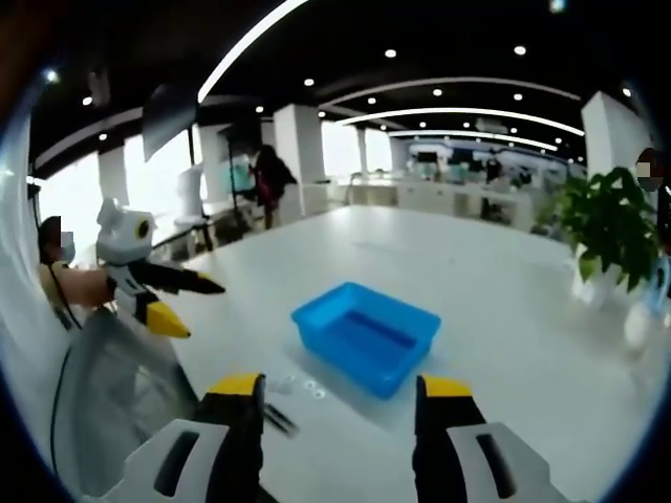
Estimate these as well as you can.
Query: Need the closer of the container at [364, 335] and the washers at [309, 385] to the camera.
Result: the washers
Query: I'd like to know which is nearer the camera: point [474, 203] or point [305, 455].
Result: point [305, 455]
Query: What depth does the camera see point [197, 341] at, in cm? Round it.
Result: 32 centimetres
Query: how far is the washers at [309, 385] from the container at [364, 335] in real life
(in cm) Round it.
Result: 11 centimetres
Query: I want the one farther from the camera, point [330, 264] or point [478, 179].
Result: point [478, 179]
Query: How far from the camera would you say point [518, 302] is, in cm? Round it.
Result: 34 centimetres
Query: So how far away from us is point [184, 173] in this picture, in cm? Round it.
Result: 74 centimetres
